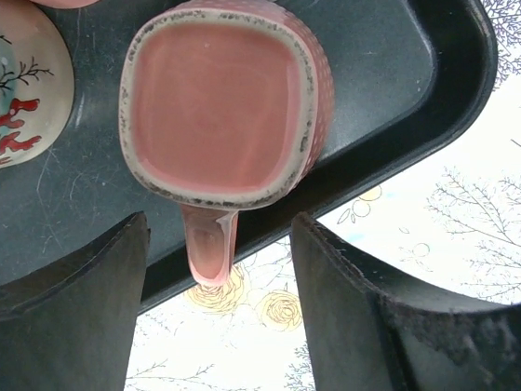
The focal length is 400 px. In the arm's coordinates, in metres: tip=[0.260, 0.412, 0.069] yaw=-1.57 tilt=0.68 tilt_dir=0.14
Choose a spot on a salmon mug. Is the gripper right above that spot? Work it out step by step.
Salmon mug: at (226, 102)
Spot straight below the gripper: (218, 221)
Error right in the picture ≈ 0.007 m
Error up in the picture ≈ 0.045 m
Picture right, in the arm's axes = (cos(yaw), sin(yaw)) = (cos(-1.57), sin(-1.57)) = (0.001, -1.000)
Picture up, in the arm's axes = (-sin(yaw), cos(yaw)) = (1.000, 0.001)
Move = error right * picture right + error up * picture up = 0.007 * (0.001, -1.000) + 0.045 * (1.000, 0.001) = (0.045, -0.007) m
Target = tip + move = (0.260, 0.412) + (0.045, -0.007) = (0.305, 0.405) m
Distance to move = sqrt(0.045^2 + (-0.007)^2) = 0.046 m
Lined up (within 0.02 m)? 0.046 >= 0.02, so no
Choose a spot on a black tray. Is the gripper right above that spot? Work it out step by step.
Black tray: at (388, 5)
Spot straight below the gripper: (218, 221)
Error right in the picture ≈ 0.072 m
Error up in the picture ≈ 0.086 m
Picture right, in the arm's axes = (cos(yaw), sin(yaw)) = (cos(-1.57), sin(-1.57)) = (0.001, -1.000)
Picture up, in the arm's axes = (-sin(yaw), cos(yaw)) = (1.000, 0.001)
Move = error right * picture right + error up * picture up = 0.072 * (0.001, -1.000) + 0.086 * (1.000, 0.001) = (0.086, -0.072) m
Target = tip + move = (0.260, 0.412) + (0.086, -0.072) = (0.346, 0.340) m
Distance to move = sqrt(0.086^2 + (-0.072)^2) = 0.112 m
Lined up (within 0.02 m)? 0.112 >= 0.02, so no
